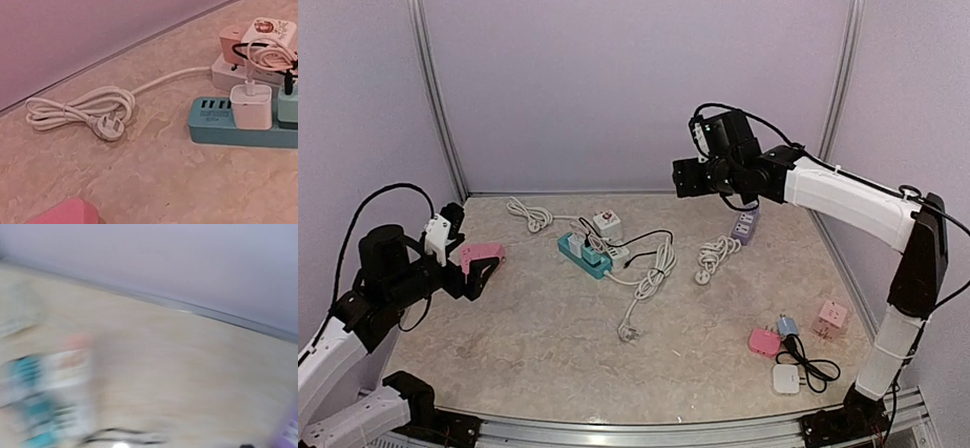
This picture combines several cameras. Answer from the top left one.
Width of the white charger plug at (252, 107) greater than 0.8 inches?
Answer: Yes
